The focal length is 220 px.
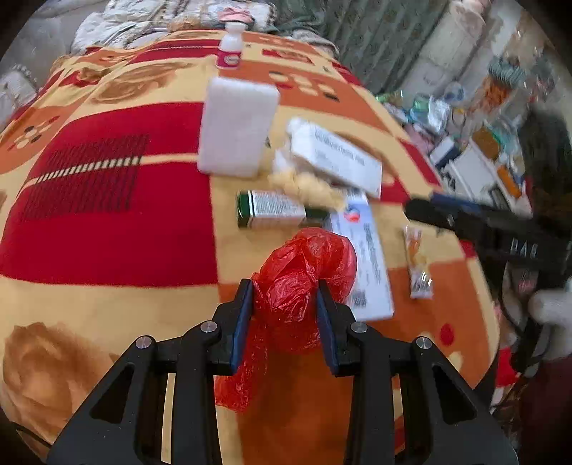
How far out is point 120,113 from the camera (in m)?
0.21

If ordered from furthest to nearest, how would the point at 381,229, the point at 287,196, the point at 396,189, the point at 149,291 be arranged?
the point at 396,189, the point at 381,229, the point at 287,196, the point at 149,291

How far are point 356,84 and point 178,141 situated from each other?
0.56 m

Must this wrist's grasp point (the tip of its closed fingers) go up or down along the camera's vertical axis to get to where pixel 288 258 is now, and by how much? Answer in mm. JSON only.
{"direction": "up", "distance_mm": 23}

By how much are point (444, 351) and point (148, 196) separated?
33.5 centimetres

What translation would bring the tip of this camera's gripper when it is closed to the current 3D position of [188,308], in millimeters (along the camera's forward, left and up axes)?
(3, 64, -15)

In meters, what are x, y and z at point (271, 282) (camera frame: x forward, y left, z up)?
(0.108, 0.006, -0.024)

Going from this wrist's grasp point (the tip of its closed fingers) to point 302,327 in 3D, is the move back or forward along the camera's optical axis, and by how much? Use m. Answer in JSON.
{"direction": "back", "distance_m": 0.024}

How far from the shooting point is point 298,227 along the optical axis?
192mm

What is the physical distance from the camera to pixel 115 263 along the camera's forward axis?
13.0 cm

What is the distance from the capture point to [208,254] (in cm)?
15.7

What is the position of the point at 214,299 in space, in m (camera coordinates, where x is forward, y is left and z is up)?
(0.143, 0.047, -0.045)

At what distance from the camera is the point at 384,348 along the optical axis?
6.3cm

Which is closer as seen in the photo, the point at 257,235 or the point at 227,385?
the point at 227,385

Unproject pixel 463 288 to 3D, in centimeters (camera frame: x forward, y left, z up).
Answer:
(22.2, -24.9, -7.4)

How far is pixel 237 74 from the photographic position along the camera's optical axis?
33.1 cm

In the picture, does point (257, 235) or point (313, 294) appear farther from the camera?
point (257, 235)

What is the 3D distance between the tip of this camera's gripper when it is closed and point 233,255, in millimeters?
53

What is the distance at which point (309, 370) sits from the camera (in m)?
0.13

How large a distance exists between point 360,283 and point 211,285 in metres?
0.11

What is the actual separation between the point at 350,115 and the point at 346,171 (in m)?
0.24

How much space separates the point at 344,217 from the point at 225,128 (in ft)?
0.41

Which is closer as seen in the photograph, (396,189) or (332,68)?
(396,189)

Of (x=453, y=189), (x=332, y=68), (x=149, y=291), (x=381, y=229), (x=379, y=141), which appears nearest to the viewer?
(x=149, y=291)

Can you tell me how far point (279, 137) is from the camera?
0.25 meters

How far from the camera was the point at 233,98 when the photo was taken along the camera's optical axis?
0.453 feet

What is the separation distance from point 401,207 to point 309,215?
152mm
